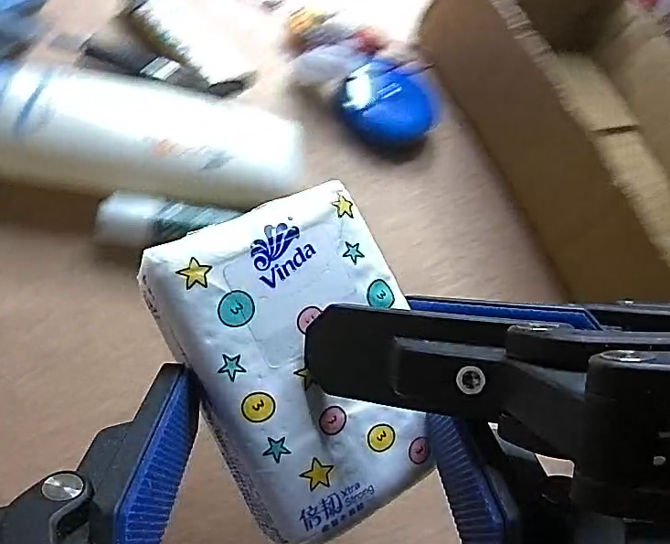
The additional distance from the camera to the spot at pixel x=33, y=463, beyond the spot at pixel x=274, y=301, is 0.037 meters.
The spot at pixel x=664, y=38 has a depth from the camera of 0.313 meters.
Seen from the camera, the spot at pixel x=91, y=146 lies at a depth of 0.180 meters.
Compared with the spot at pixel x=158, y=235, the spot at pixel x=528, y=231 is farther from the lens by 0.077 meters.
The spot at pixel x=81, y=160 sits 0.179 meters from the camera.
